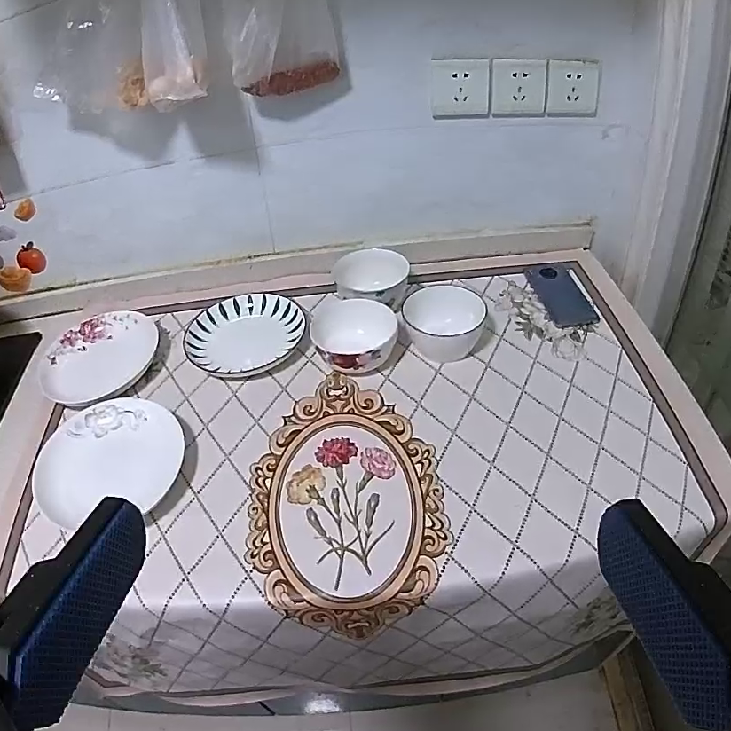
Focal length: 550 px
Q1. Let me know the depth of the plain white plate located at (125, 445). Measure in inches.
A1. 25.8 inches

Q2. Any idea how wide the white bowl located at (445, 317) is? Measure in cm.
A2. 11.2 centimetres

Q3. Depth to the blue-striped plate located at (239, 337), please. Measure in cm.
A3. 80.2 centimetres

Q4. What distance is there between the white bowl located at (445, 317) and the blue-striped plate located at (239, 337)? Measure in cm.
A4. 30.4 centimetres

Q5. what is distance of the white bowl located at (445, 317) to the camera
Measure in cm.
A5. 76.3 centimetres

